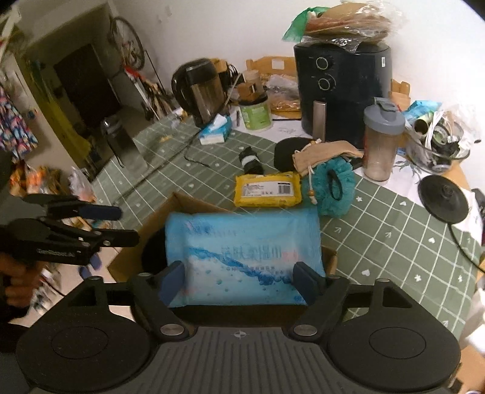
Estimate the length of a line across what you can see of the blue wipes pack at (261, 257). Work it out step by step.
Physical span: about 10.6 cm
Endpoints: (166, 261), (321, 256)
Apparent span = sqrt((321 - 166)^2 + (261 - 256)^2) = 155 px
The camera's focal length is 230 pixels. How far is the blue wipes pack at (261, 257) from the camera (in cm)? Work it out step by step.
Depth = focal length * physical span / apparent span = 230 * 10.6 / 155 = 15.7 cm
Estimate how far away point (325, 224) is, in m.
0.418
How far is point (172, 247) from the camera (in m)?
0.148
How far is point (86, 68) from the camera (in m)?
3.009
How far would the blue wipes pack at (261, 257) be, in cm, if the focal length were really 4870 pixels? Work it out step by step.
Depth = focal length * physical span / apparent span = 4870 * 10.6 / 155 = 333.0 cm
